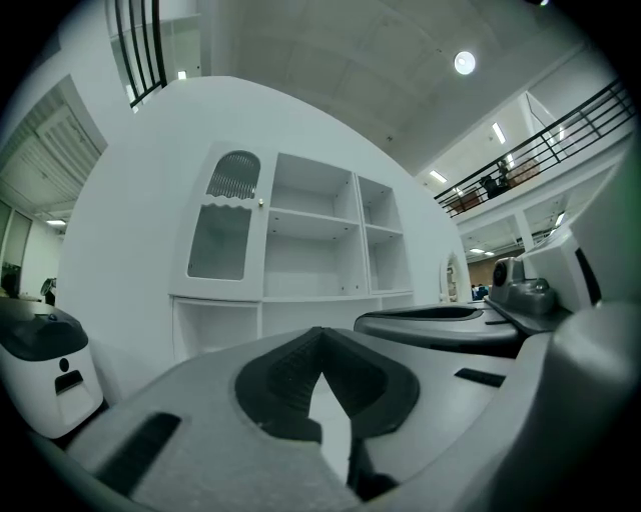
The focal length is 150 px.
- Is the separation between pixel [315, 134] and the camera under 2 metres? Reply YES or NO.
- YES
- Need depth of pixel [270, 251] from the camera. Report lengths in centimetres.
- approximately 72.1 centimetres
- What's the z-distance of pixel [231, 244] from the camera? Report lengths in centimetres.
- approximately 44.1 centimetres
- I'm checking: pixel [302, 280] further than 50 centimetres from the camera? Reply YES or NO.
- YES
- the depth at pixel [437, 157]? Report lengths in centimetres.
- approximately 327.8 centimetres
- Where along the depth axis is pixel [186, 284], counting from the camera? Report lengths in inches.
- approximately 14.0 inches
